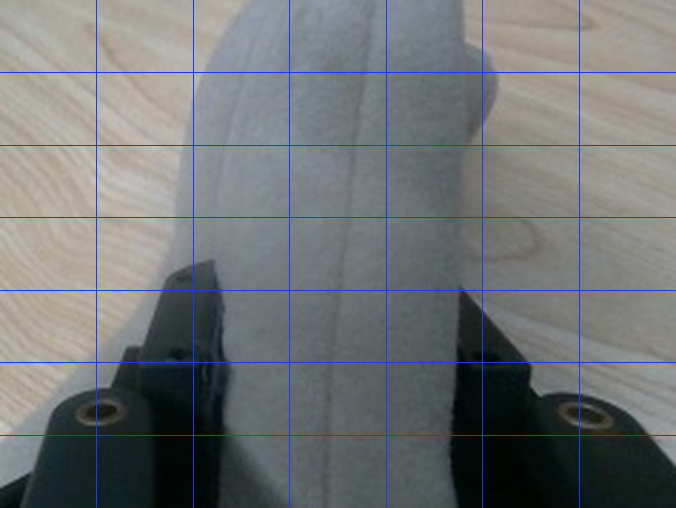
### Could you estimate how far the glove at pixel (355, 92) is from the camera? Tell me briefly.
The depth is 7 centimetres.

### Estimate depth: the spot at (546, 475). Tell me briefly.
Depth: 7 centimetres.

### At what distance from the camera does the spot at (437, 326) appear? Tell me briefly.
Approximately 7 centimetres.

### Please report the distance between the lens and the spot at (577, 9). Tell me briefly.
It's 17 centimetres away.

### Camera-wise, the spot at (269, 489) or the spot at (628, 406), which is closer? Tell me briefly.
The spot at (269, 489) is the nearer one.

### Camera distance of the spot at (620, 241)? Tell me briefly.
About 14 centimetres.

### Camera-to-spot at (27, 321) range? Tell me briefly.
13 centimetres.

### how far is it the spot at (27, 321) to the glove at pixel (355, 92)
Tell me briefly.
Roughly 10 centimetres in a straight line.

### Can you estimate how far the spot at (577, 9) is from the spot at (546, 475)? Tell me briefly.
It's about 14 centimetres.

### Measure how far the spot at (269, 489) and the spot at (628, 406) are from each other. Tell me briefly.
Around 8 centimetres.

